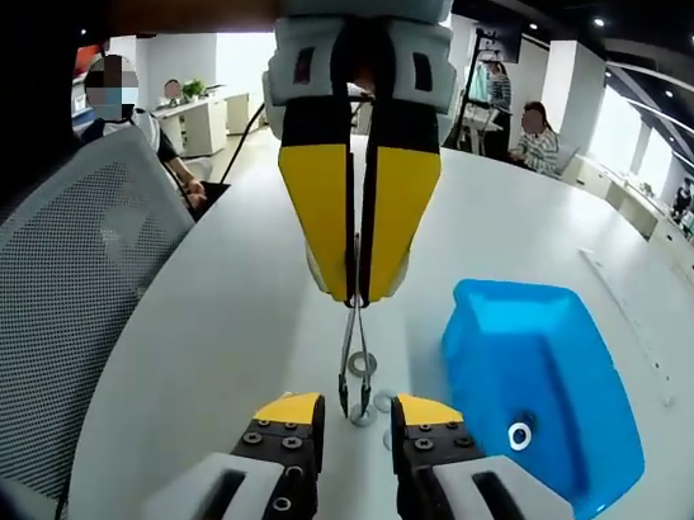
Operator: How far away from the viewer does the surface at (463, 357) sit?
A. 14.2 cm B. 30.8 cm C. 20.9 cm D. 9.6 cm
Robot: A
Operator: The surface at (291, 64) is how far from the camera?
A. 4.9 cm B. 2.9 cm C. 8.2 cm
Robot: C
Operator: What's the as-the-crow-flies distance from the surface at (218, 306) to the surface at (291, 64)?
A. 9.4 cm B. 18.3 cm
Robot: B
